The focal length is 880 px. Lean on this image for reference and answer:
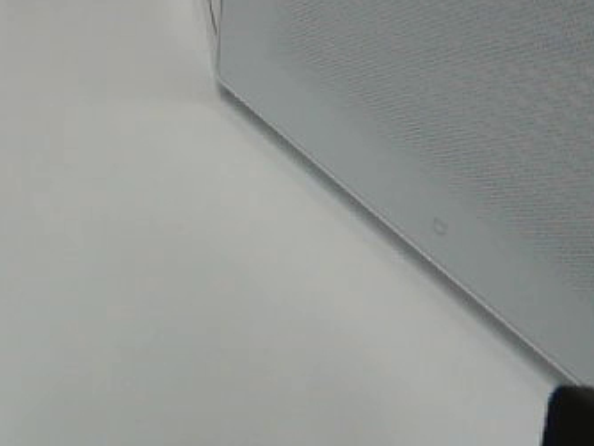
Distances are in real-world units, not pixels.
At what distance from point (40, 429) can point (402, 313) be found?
7.07 inches

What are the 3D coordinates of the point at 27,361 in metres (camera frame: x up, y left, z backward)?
(-0.064, 0.123, -0.390)

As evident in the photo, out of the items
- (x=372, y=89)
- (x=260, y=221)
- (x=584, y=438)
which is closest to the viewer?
(x=584, y=438)

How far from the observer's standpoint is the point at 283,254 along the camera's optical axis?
45.0 cm

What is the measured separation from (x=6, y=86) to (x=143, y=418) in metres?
0.24

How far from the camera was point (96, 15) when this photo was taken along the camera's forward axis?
565mm

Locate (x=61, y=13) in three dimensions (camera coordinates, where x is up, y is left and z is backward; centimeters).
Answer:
(13.8, 15.4, -56.3)

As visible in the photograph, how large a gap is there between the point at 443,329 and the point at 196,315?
4.64 inches

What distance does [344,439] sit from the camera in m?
0.39

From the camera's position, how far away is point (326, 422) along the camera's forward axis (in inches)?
15.38

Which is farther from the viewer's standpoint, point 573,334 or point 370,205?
point 370,205

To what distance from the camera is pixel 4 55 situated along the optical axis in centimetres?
53.0

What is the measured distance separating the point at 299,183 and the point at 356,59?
9.1 cm

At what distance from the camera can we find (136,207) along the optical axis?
46.0 centimetres

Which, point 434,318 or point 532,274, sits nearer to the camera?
point 532,274

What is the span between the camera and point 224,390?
0.39m

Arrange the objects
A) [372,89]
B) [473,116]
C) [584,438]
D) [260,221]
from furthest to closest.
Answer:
[260,221]
[372,89]
[473,116]
[584,438]

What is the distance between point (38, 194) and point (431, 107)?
0.686 feet

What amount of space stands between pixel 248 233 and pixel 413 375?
0.363 feet

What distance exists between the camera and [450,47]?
0.37 m

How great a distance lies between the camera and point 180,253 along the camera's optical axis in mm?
443

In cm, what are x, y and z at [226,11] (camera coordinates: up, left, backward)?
(11.7, 3.9, -48.6)

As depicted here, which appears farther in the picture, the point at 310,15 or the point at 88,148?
the point at 88,148
